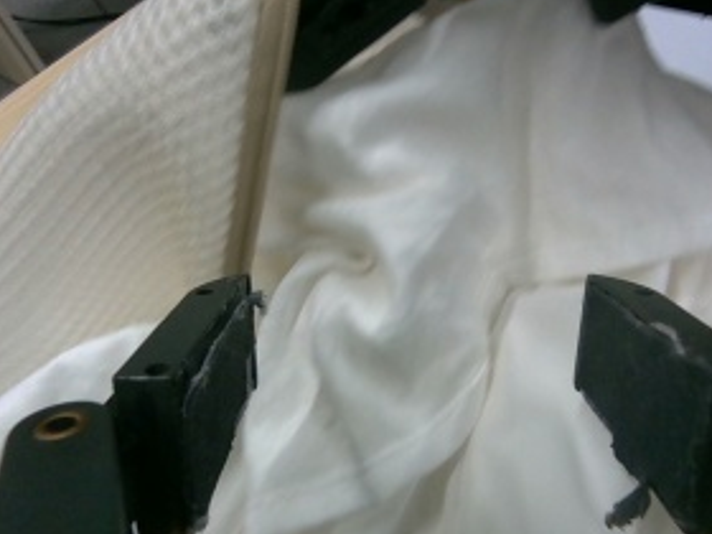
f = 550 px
<question>At what distance from the camera does the spot at (619, 303) appear? Roughly is fine.</question>
<answer>Maybe 9 centimeters.</answer>
<question>How far does the camera sit from the spot at (626, 433)? Roughly is fine.</question>
<answer>The spot at (626, 433) sits about 8 centimeters away.</answer>
<question>Work out how far the spot at (166, 410) is from the camera's viewpoint. Roughly is fine.</question>
<answer>The spot at (166, 410) sits about 7 centimeters away.</answer>
<question>Along the viewing direction, how far away is the spot at (616, 352)? Roughly is fine.</question>
<answer>Roughly 9 centimeters from the viewpoint.</answer>
<question>How far away from the viewer does the spot at (680, 415) sit? Roughly is fine.</question>
<answer>Its depth is about 7 centimeters.</answer>
